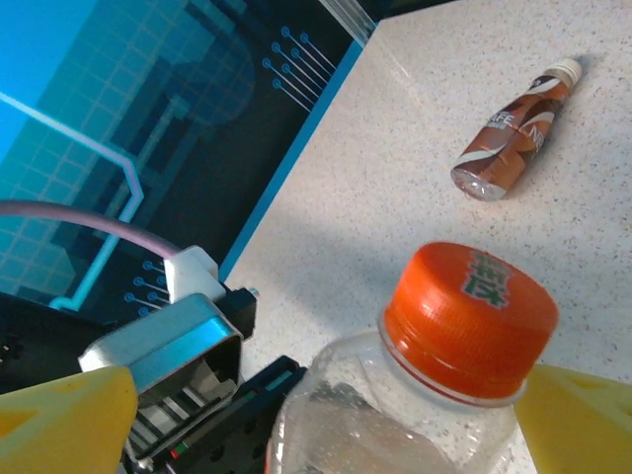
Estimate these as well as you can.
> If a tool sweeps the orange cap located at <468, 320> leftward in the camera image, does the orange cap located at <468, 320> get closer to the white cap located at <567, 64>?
no
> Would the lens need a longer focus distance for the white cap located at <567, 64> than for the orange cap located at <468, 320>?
yes
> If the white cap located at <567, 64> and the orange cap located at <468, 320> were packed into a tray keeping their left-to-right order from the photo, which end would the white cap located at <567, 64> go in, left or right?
right
